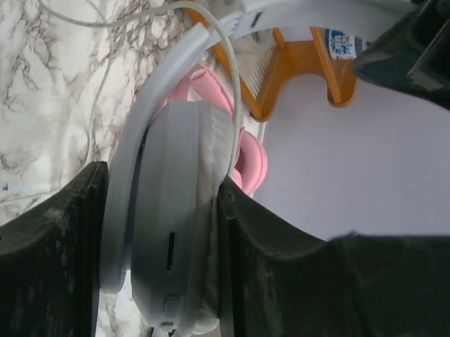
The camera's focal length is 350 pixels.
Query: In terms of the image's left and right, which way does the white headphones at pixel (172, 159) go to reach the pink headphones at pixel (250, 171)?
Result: Right
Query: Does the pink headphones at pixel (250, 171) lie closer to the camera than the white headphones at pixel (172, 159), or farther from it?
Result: Farther
